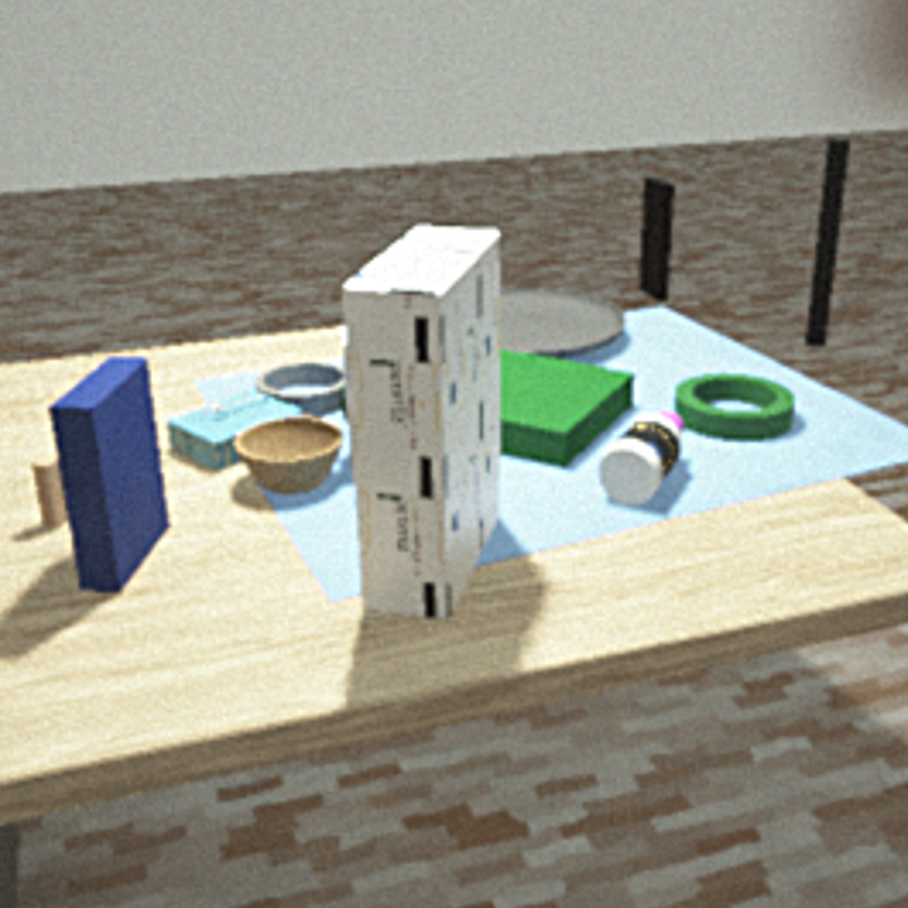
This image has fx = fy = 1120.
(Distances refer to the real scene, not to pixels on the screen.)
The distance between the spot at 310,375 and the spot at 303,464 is 24.9 centimetres.
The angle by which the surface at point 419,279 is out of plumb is 88 degrees.
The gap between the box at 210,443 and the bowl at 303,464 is 1.7 centimetres.
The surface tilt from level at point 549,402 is 0 degrees.
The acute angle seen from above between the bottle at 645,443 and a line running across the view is 63 degrees.
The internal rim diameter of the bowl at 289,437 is 8.0 centimetres.
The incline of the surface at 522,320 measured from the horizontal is 2 degrees.
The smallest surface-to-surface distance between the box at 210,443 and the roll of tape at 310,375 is 1.1 centimetres.
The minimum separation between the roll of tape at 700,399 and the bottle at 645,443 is 4.8 centimetres.
